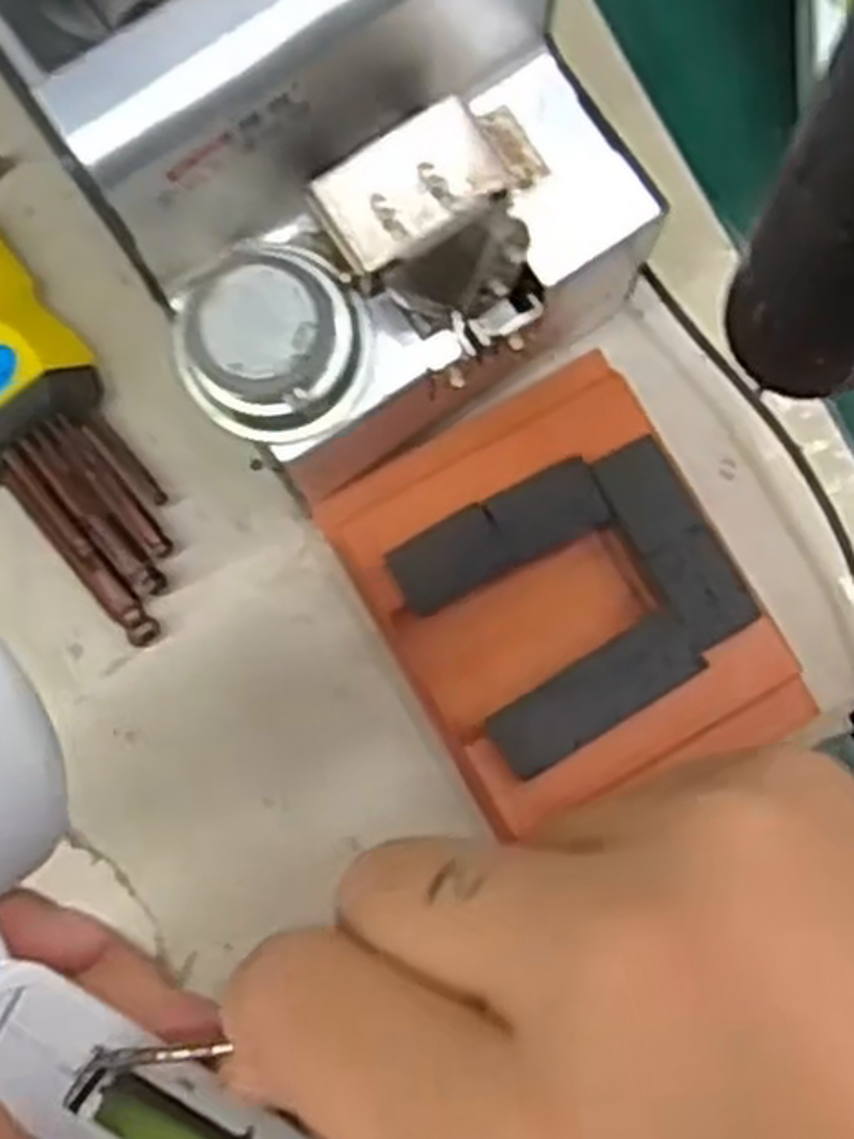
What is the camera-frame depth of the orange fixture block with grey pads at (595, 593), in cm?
37.0
